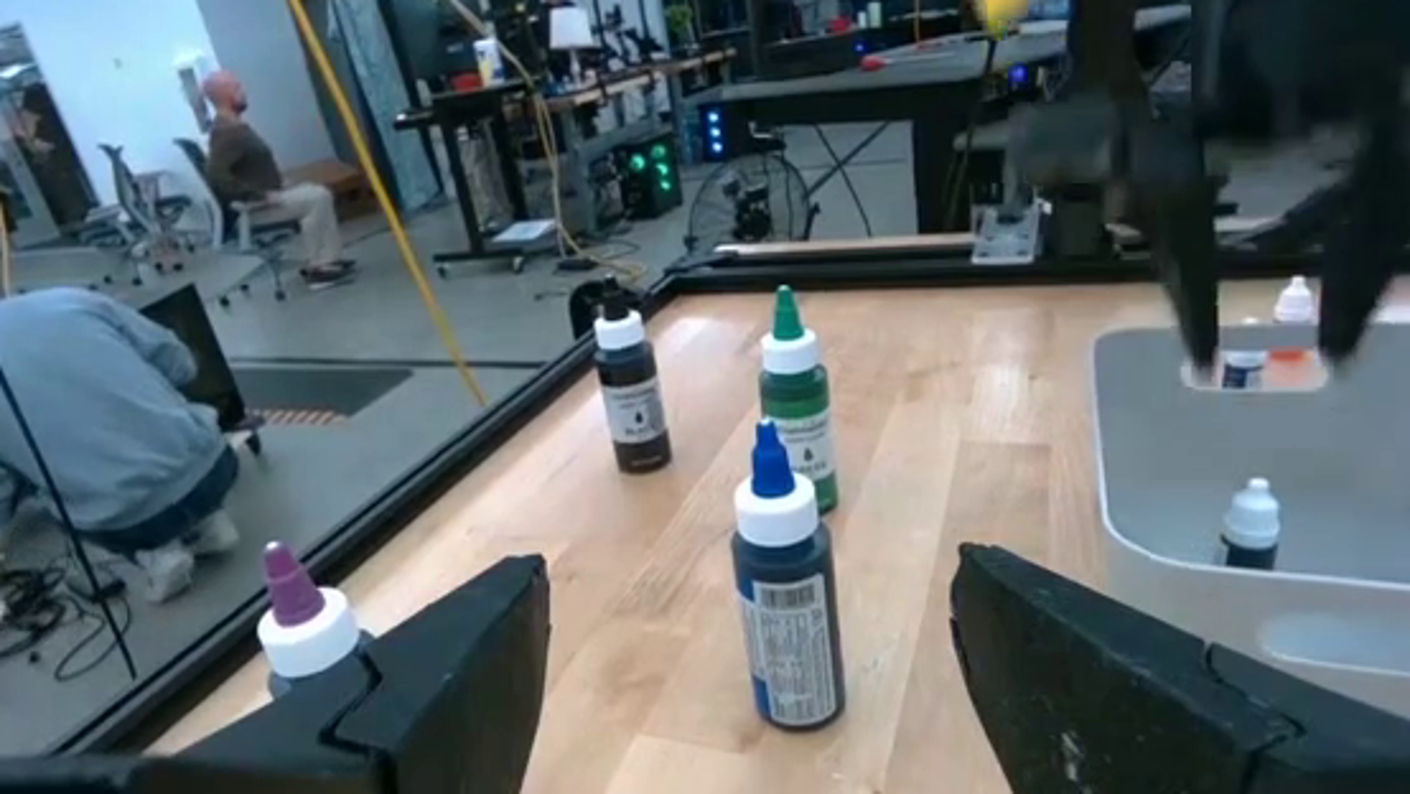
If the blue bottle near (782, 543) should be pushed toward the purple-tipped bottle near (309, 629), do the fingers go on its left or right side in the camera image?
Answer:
Right.
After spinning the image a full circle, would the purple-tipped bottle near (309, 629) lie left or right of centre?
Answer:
Left.
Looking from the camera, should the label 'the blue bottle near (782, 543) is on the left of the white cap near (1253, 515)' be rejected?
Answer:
No.
